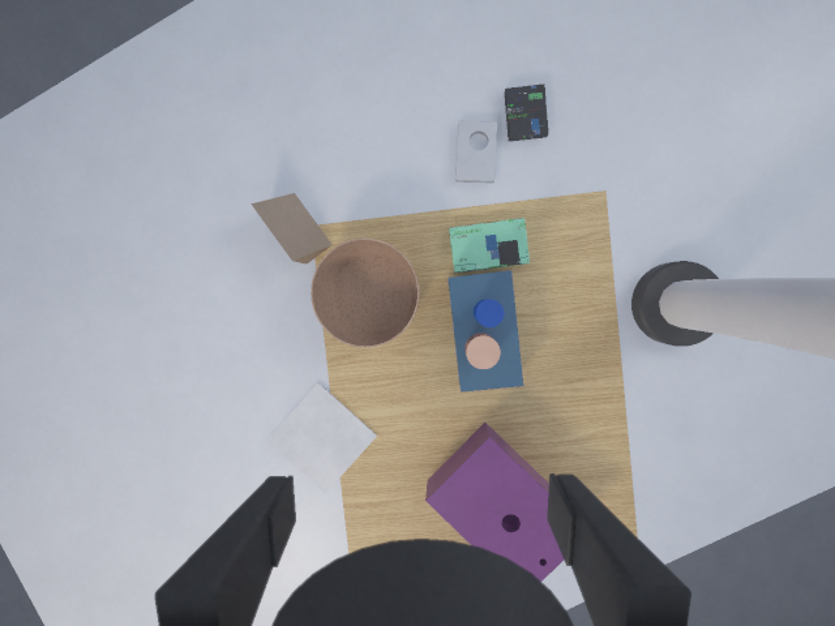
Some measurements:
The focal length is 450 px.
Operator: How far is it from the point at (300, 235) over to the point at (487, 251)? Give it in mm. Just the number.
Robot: 203
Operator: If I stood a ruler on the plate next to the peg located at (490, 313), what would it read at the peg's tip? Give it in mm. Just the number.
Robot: 39
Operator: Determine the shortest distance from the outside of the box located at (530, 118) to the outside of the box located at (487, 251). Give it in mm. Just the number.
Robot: 85
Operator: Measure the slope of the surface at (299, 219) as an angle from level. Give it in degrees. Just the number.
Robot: 53
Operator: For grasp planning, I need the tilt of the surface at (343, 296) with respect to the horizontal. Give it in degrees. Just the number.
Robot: 0
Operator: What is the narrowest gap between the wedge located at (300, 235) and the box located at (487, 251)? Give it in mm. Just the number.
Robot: 133
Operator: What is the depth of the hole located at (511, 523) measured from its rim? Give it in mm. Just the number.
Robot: 18
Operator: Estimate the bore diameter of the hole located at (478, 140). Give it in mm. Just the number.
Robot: 21
